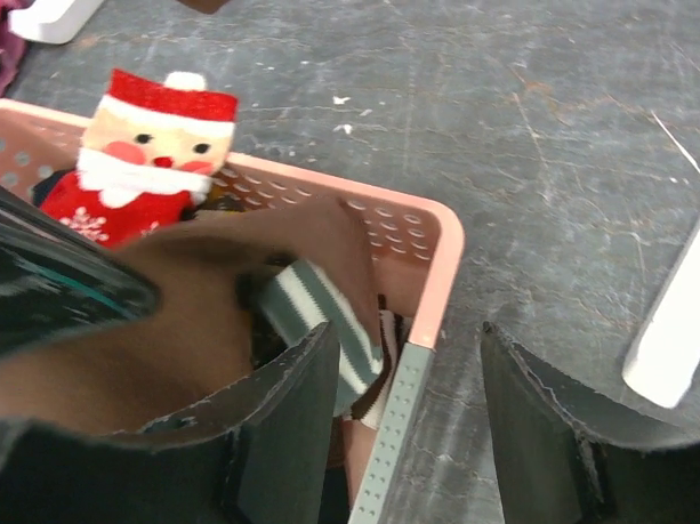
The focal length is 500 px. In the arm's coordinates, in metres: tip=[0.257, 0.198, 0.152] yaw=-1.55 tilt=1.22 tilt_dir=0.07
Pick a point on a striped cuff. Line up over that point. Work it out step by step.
Striped cuff: at (315, 308)
Going straight down, the gripper lands at: (429, 362)
Error right in the picture ~ -0.048 m
Error up in the picture ~ 0.022 m
Picture right, in the arm's axes = (cos(yaw), sin(yaw)) = (cos(-1.55), sin(-1.55)) = (0.021, -1.000)
Picture up, in the arm's axes = (-sin(yaw), cos(yaw)) = (1.000, 0.021)
Move = error right * picture right + error up * picture up = -0.048 * (0.021, -1.000) + 0.022 * (1.000, 0.021) = (0.021, 0.048) m
Target = tip + move = (0.257, 0.198) + (0.021, 0.048) = (0.278, 0.246) m
Length of the move = sqrt(0.021**2 + 0.048**2) = 0.052 m
Lined up to begin with (within 0.02 m)? 0.052 >= 0.02, so no
